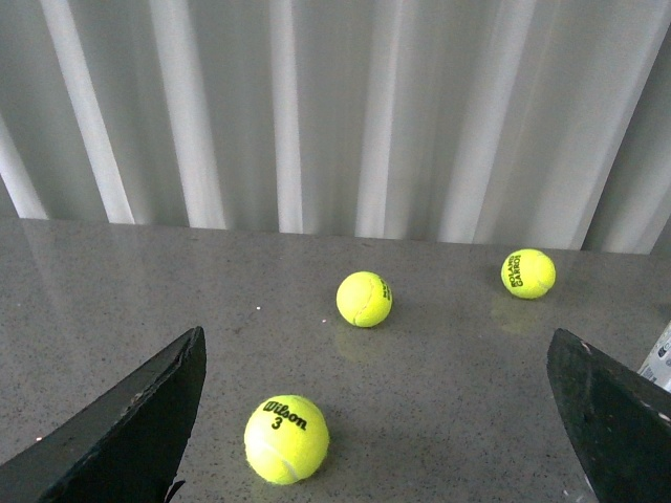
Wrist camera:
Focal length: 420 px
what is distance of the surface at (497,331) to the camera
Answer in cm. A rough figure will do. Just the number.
52

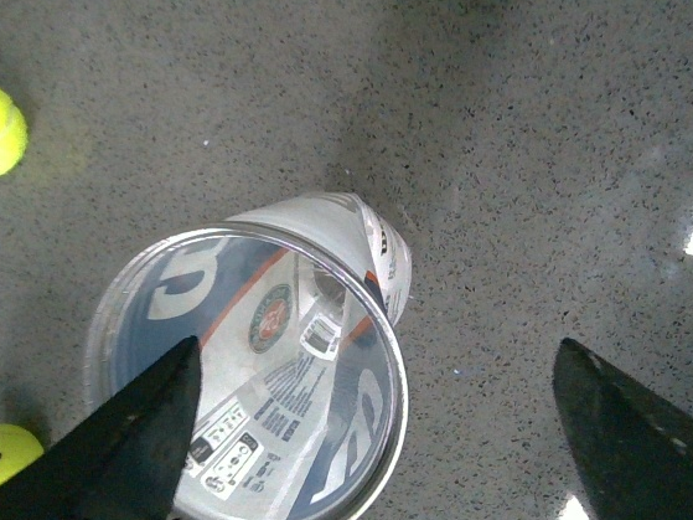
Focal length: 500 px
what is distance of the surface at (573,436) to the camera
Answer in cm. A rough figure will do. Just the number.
10

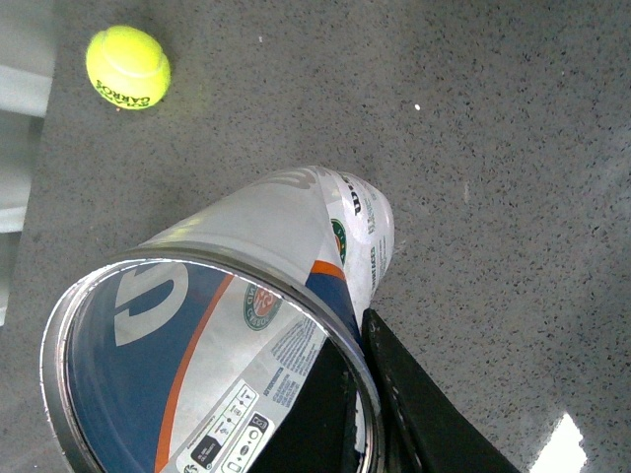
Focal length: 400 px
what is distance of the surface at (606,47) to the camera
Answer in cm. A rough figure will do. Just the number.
27

